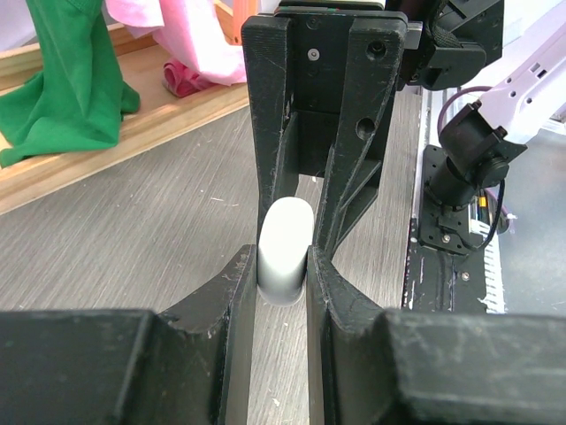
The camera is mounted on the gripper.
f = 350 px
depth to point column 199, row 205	46.1 cm
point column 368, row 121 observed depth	15.8 cm
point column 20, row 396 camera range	3.0 cm
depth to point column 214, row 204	46.5 cm
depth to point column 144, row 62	60.6 cm
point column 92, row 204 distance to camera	43.9 cm
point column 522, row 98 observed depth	36.4 cm
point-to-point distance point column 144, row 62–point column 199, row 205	32.3 cm
